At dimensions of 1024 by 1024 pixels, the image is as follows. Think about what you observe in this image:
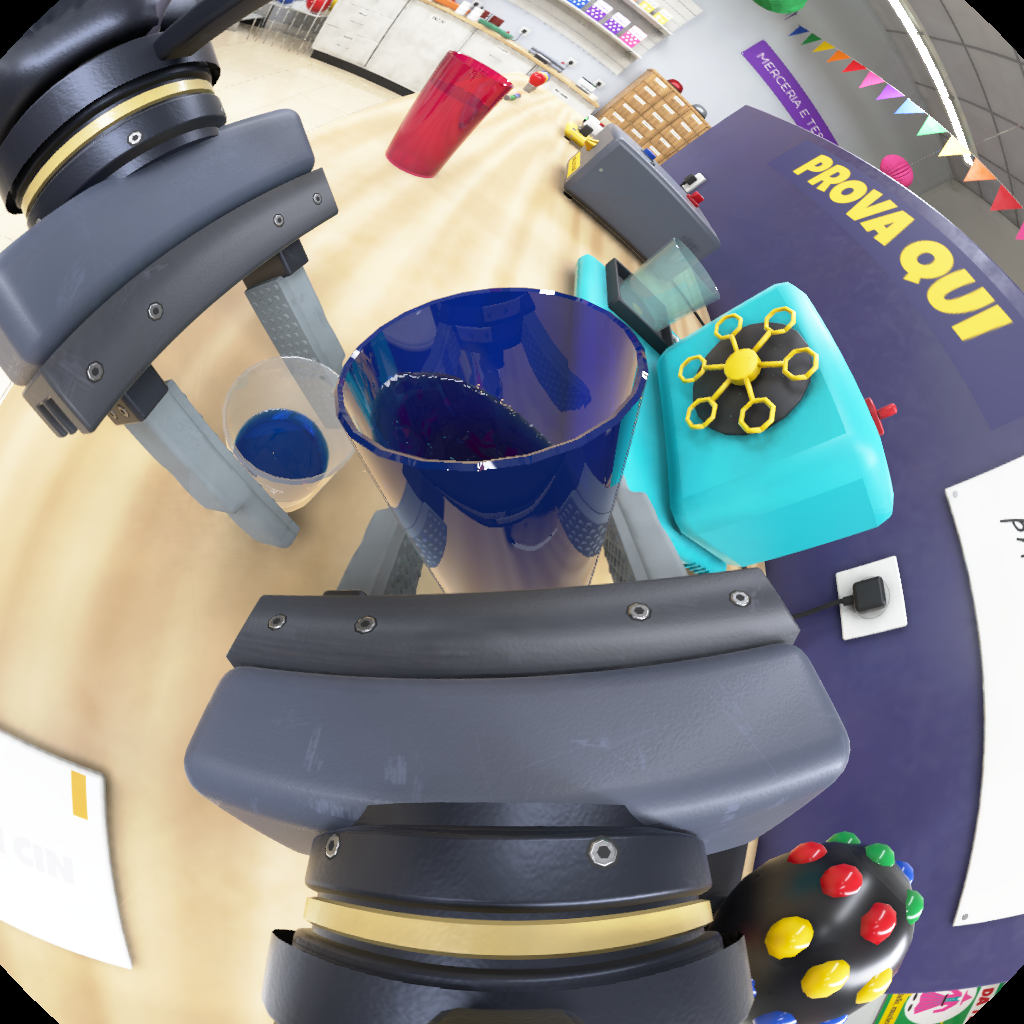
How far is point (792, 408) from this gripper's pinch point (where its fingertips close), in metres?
0.19

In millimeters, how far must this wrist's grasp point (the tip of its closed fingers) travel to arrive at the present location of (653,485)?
158

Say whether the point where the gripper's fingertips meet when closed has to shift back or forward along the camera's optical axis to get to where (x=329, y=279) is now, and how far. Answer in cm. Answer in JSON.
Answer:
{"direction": "forward", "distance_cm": 3.8}

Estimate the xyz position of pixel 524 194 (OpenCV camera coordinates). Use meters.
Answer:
(0.015, -0.389, 0.401)

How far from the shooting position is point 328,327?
0.14 meters

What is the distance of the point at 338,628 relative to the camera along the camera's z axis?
72mm

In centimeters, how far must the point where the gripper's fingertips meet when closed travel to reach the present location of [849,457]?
19.0

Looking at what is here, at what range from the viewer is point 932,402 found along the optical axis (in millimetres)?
323

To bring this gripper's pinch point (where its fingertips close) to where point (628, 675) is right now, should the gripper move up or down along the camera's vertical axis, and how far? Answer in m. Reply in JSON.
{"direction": "down", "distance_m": 0.036}

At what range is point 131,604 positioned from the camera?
0.346 feet

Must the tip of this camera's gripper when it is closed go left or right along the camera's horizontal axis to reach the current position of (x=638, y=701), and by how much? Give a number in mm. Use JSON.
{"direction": "right", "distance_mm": 19}

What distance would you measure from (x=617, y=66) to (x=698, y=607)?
4347 mm

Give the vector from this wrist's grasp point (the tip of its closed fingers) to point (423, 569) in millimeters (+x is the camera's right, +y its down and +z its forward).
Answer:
(-41, 38, 27)

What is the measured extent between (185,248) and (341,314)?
14.7 cm

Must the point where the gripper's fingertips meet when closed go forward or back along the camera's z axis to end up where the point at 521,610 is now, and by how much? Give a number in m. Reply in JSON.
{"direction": "back", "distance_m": 0.090}

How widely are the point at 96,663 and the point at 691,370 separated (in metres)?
0.40

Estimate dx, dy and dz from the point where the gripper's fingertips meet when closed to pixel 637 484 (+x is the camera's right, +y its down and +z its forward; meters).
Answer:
(0.085, -0.008, 0.107)

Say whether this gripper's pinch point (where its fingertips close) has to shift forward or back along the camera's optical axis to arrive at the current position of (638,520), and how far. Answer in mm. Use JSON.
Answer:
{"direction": "back", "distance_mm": 47}

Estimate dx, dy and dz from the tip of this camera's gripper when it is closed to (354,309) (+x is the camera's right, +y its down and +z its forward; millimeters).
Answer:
(-91, -107, 44)

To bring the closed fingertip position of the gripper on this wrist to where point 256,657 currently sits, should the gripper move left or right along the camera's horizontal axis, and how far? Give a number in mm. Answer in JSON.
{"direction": "left", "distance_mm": 48}
